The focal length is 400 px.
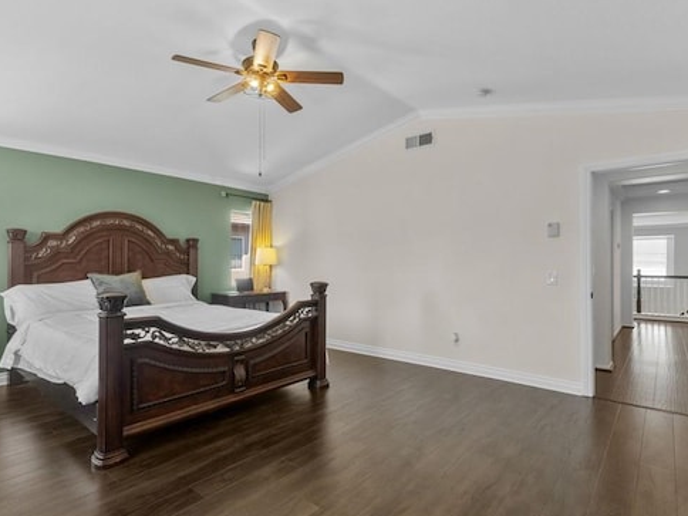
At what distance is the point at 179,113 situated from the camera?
157 inches

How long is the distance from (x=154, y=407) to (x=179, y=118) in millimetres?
2903

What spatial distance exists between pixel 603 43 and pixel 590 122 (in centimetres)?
126

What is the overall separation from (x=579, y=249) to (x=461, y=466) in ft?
8.02

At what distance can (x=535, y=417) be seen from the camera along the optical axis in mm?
3251

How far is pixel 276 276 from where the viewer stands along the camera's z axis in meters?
6.48

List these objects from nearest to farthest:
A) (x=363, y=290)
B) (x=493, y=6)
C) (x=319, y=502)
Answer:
(x=319, y=502) < (x=493, y=6) < (x=363, y=290)

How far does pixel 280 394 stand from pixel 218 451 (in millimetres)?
1152

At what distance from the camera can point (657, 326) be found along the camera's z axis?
768 cm

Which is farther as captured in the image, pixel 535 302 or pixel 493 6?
pixel 535 302

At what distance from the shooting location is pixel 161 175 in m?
5.20

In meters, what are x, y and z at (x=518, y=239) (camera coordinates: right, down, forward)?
(1.78, -0.19, 4.21)

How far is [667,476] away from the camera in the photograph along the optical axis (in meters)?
2.37

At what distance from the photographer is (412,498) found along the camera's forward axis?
2103 millimetres

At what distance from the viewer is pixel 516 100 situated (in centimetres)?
399

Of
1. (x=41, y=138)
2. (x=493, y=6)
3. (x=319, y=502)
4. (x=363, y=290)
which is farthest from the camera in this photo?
(x=363, y=290)

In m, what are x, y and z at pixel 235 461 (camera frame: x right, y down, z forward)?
(-0.68, 1.26, 2.44)

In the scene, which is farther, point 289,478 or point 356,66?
point 356,66

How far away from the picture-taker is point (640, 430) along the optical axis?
3.02 metres

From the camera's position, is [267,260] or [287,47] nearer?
[287,47]

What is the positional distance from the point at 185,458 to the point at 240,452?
34cm

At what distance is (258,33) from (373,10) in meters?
0.79

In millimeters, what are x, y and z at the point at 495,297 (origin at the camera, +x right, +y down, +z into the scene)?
(1600, 424, 4350)
